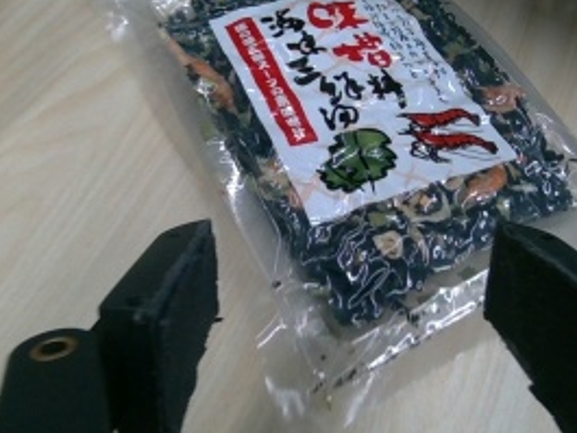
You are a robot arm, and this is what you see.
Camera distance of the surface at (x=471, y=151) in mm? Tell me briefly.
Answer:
Roughly 195 millimeters.
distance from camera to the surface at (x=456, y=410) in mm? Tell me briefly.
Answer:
About 157 millimeters from the camera.
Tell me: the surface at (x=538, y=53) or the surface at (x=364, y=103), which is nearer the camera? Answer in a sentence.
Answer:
The surface at (x=364, y=103) sits closer.
